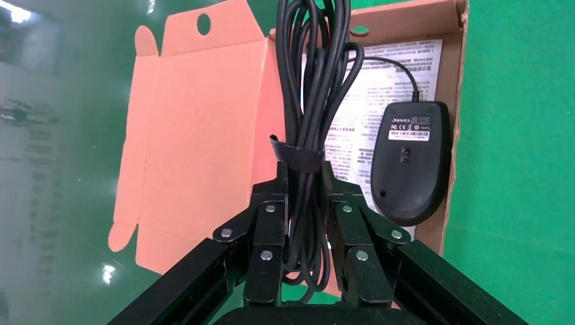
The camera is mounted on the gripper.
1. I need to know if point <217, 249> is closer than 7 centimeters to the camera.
No
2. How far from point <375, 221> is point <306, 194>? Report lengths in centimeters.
4.3 centimeters
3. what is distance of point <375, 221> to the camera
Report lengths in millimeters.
114 millimeters
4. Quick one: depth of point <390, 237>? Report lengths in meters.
0.104 meters
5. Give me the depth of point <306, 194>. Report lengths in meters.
0.149 meters
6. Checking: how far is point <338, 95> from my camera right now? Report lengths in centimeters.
14.4 centimeters
